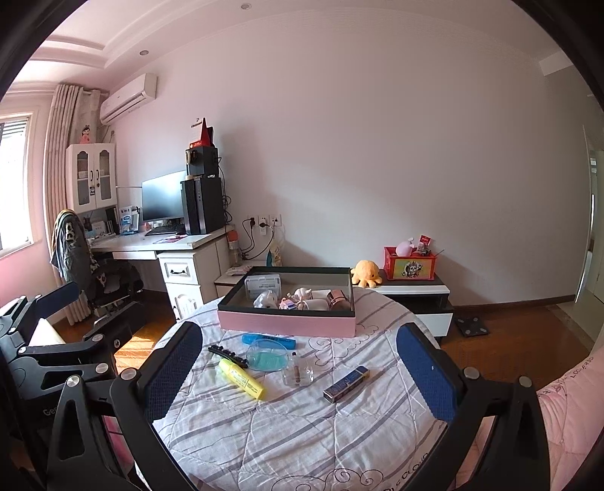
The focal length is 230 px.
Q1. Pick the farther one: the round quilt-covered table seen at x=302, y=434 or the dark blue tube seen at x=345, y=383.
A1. the dark blue tube

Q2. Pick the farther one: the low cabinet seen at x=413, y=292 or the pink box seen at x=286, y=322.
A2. the low cabinet

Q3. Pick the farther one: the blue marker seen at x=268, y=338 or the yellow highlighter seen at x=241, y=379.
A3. the blue marker

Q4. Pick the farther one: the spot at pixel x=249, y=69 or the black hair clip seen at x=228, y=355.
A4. the spot at pixel x=249, y=69

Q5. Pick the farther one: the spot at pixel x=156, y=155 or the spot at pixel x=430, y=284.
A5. the spot at pixel x=156, y=155

